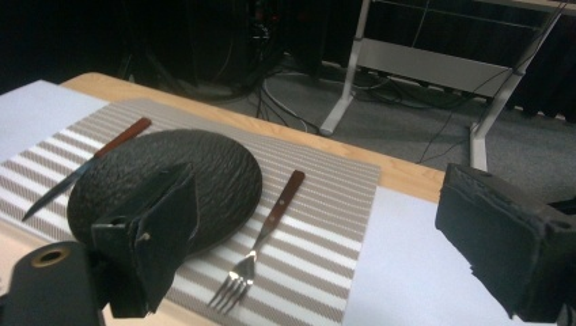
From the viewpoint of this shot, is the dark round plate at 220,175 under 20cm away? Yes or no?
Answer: No
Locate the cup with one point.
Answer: I can't find the cup in this picture.
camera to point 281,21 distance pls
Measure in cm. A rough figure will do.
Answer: 192cm
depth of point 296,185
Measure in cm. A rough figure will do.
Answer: 37cm
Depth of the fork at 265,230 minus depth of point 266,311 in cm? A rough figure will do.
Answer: 6cm
